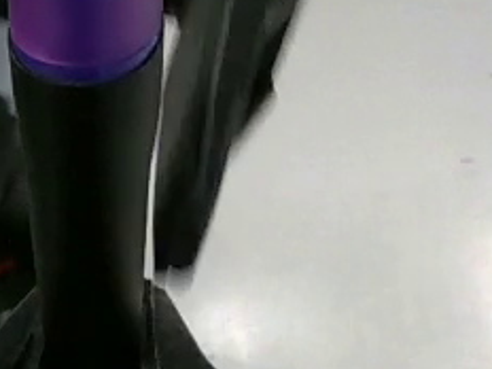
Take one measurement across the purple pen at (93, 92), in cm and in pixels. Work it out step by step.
True size ≈ 1.6 cm
Edges: (15, 92), (157, 92)
Size in pixels = 157 - 15 = 142 px
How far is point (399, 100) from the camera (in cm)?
59.4
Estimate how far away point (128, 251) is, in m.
0.11
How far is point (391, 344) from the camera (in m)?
0.52
